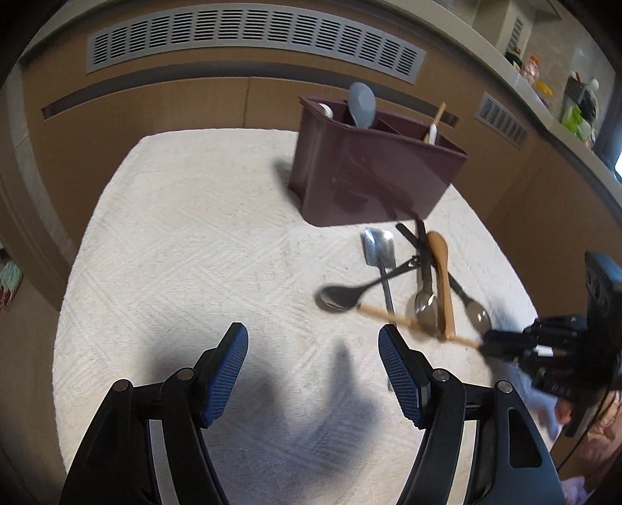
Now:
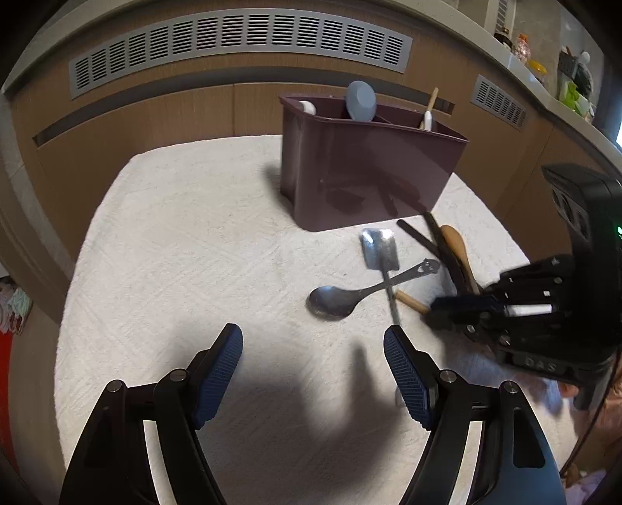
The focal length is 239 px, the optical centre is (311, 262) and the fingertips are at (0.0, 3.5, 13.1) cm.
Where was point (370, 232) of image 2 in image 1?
[372, 232]
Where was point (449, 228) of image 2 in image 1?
[436, 234]
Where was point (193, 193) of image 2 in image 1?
[205, 180]
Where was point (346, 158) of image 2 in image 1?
[357, 163]
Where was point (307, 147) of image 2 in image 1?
[323, 148]
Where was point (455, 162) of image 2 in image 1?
[454, 175]
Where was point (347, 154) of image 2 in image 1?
[358, 159]
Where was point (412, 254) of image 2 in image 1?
[407, 255]
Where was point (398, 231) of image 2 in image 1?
[396, 233]
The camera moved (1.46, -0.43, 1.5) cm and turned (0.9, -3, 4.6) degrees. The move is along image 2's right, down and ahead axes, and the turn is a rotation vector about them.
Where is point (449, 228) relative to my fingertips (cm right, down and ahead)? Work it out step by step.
Match in image 1: (436, 234)
Lens distortion: too large to triangulate
Depth ≈ 22.7 cm
Right of the camera ≈ 15.0 cm
Down from the camera ≈ -3.7 cm
Offset = (right, down, depth) - fingertips = (15.0, -3.7, 22.7) - (0.0, 3.5, 13.1) = (15.0, -7.2, 9.6) cm
Would the fingertips close on that exact spot? no
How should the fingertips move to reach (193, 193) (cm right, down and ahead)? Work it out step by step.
Match in image 1: (205, 180)
Lens distortion: significant, but it mostly cancels in the depth
Without the rotation = (205, 180) rotated by (-0.9, 3, -4.6) degrees = (214, 194)
Parallax in x = 214 - 193 = 21 px
Pixels from centre = 214 - 311 = -97 px
Depth = (focal length · move right - pixels from centre · move ahead) / parallax = (239 · 1.46 - (-97) · 1.5) / 21 = (348.94 - (-145.5)) / 21 = 494.44 / 21 = 23.5 cm
Right of the camera ≈ -13.1 cm
Down from the camera ≈ -7.7 cm
Offset = (right, down, depth) - fingertips = (-13.1, -7.7, 23.5) - (0.0, 3.5, 13.1) = (-13.1, -11.2, 10.4) cm
Would the fingertips close on that exact spot? no
